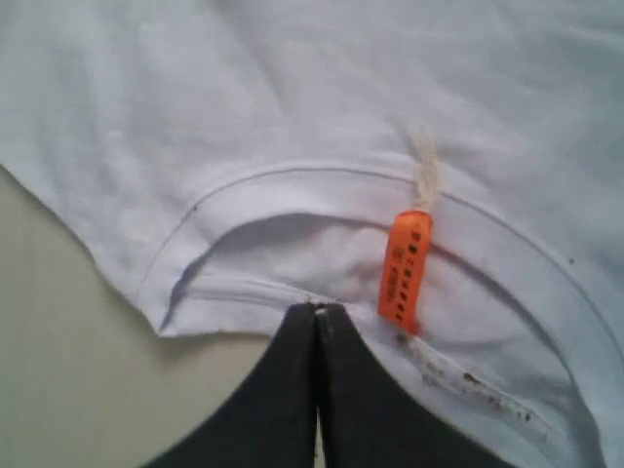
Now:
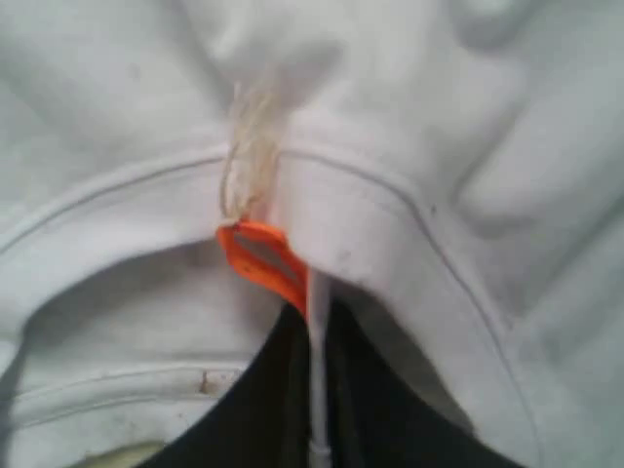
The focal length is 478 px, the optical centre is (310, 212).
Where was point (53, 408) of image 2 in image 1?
[219, 288]
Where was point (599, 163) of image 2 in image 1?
[609, 239]
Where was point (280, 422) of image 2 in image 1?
on the gripper
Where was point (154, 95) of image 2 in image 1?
[340, 123]
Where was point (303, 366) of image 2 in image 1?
on the gripper
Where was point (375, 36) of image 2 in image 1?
[481, 122]
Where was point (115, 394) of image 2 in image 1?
[257, 292]
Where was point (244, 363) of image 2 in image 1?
[339, 298]
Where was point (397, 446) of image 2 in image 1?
on the gripper
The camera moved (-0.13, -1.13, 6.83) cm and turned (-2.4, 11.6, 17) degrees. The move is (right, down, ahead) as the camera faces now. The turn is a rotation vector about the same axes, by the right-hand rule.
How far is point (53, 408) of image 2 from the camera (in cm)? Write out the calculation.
In image 1: (219, 288)
Lens distortion: small
Without the rotation = (219, 288) rotated by (2.4, -11.6, -17) degrees = (141, 311)
Parallax in y = 311 - 408 = -97 px
Pixels from centre = 311 - 212 = 99 px
Depth = (focal length * move down - pixels from centre * move ahead) / parallax = (478 * (-1.13) - 99 * 6.83) / (-97) = (-540.14 - 676.17) / (-97) = -1216.31 / (-97) = 12.5 cm
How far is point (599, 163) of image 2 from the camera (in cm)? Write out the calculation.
In image 1: (609, 239)
Lens distortion: small
Without the rotation = (609, 239) rotated by (2.4, -11.6, -17) degrees = (482, 151)
Parallax in x = 482 - 599 = -117 px
Pixels from centre = 482 - 310 = 172 px
Depth = (focal length * move right - pixels from centre * move ahead) / parallax = (478 * (-0.13) - 172 * 6.83) / (-117) = (-62.14 - 1174.76) / (-117) = -1236.9 / (-117) = 10.6 cm
